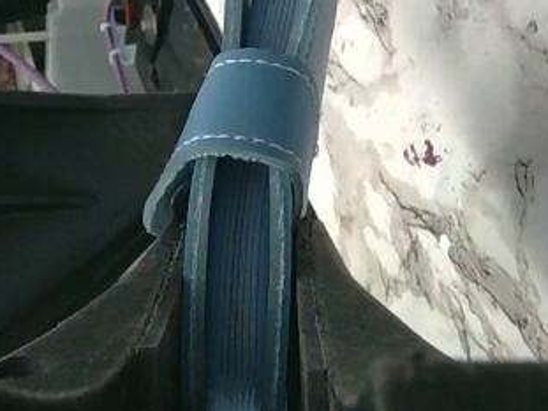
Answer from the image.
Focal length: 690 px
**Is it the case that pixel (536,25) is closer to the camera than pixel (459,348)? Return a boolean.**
True

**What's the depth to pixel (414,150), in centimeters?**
26.3

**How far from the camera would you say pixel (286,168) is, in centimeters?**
11.2

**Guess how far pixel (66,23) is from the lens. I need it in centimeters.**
85.5

